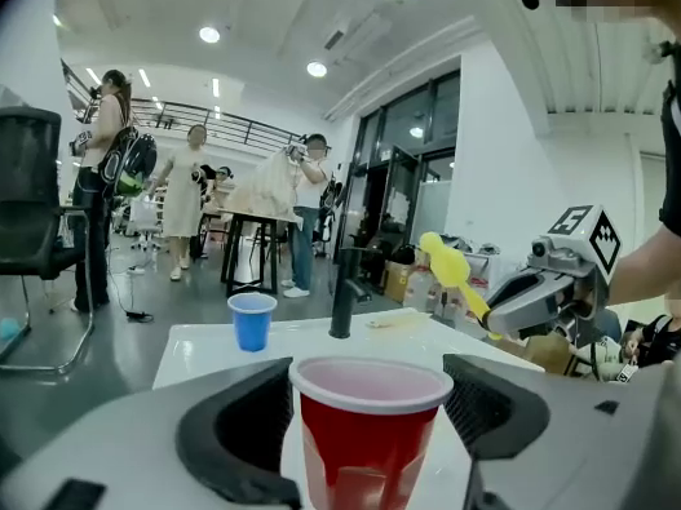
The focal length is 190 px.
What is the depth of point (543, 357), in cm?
142.5
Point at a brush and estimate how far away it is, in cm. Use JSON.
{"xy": [450, 274], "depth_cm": 16.9}
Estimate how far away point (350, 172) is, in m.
4.46
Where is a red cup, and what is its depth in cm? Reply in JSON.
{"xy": [368, 442], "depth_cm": 4.7}
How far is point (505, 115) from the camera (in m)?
1.94
